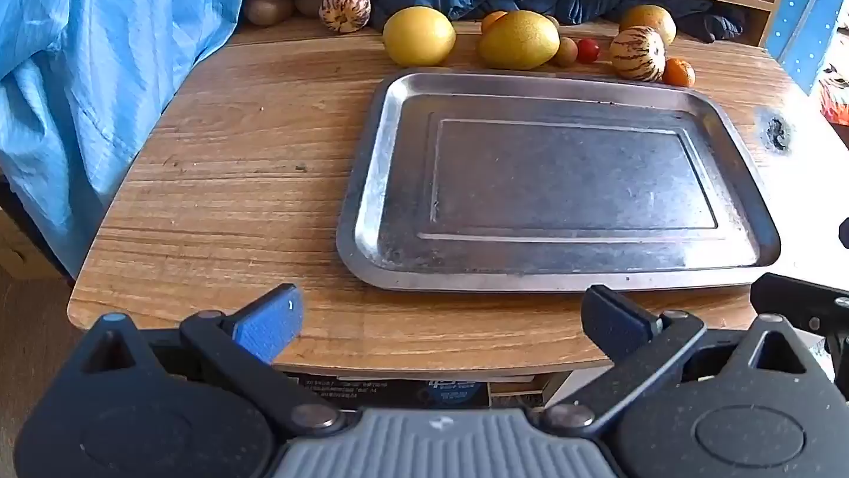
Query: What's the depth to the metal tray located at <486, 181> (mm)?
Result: Approx. 295 mm
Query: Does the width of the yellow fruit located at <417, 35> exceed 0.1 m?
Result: No
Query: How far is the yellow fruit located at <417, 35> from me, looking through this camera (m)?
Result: Approx. 0.360 m
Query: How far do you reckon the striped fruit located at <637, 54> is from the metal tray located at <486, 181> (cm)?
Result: Approx. 18.6 cm
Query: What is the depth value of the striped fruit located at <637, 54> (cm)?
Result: Approx. 34.5 cm
